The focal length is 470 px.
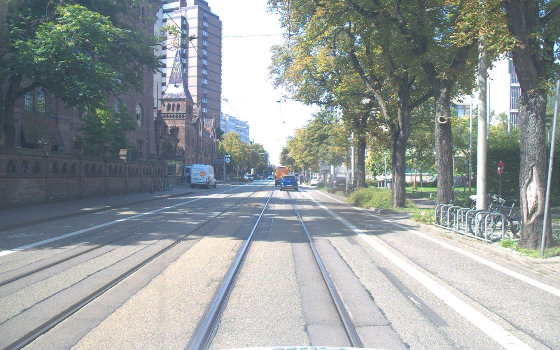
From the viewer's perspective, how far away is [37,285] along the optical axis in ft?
21.0

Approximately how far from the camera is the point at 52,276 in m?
6.74

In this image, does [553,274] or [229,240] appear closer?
[553,274]

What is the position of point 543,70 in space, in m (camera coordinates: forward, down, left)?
(10.15, -2.09, -5.57)

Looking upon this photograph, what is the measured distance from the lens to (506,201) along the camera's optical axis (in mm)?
11527

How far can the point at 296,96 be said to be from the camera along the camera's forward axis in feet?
101

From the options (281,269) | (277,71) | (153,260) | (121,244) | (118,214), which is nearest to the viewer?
(281,269)

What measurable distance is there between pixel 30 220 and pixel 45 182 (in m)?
6.39

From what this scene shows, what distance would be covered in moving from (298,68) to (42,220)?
576 inches

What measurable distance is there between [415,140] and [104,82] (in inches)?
1172

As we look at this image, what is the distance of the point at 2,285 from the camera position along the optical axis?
6.31 metres

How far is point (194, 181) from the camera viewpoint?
5247cm

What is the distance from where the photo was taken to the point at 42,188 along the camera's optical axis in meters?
20.3

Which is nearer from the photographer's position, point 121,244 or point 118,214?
point 121,244

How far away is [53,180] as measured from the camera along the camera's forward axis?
21206mm

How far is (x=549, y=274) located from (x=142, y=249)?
7.43 meters

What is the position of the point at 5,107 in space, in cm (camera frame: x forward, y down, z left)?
(2108, -277, 1252)

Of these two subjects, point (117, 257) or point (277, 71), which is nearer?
point (117, 257)

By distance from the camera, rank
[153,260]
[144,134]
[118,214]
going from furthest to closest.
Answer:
[144,134], [118,214], [153,260]

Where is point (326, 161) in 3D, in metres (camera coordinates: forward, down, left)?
(50.66, -1.12, -4.53)

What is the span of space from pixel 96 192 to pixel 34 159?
6836 mm

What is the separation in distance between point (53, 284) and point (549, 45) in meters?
10.1

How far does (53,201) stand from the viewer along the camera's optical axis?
20857 mm
